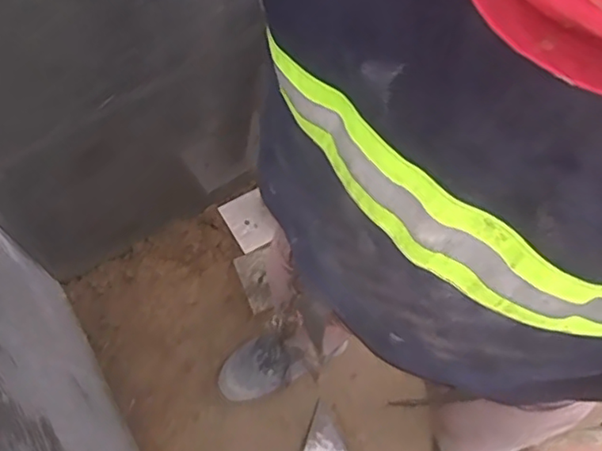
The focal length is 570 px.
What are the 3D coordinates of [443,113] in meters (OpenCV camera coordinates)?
(0.055, -0.044, 0.231)

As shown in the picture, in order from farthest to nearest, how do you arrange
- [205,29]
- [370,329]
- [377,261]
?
[205,29]
[370,329]
[377,261]

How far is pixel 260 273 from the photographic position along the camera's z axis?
1.37 metres

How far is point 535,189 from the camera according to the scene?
9.27 inches

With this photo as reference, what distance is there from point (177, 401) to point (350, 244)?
1031 mm

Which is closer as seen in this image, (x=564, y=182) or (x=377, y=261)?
(x=564, y=182)

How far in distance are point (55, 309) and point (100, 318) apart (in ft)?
0.70

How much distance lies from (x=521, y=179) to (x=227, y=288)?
1130 millimetres

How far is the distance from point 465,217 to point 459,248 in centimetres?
2.1

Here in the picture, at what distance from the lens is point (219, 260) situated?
1.37 metres

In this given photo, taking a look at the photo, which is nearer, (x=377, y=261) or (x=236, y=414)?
(x=377, y=261)

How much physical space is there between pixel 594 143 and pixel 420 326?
154 millimetres

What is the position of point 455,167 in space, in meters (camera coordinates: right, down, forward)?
(0.063, -0.024, 0.246)

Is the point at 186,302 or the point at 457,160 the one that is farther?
the point at 186,302

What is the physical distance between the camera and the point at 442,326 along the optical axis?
32.1cm

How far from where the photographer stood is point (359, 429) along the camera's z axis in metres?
1.29

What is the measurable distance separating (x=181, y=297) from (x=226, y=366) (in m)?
0.20

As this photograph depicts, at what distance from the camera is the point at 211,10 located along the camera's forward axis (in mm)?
823

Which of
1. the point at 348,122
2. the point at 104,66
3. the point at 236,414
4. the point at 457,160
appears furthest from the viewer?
the point at 236,414

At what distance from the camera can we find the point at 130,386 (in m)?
1.23

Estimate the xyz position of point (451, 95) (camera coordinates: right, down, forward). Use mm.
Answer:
(56, -50, 224)

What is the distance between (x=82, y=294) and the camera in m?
1.28

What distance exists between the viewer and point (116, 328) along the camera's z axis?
4.131 ft
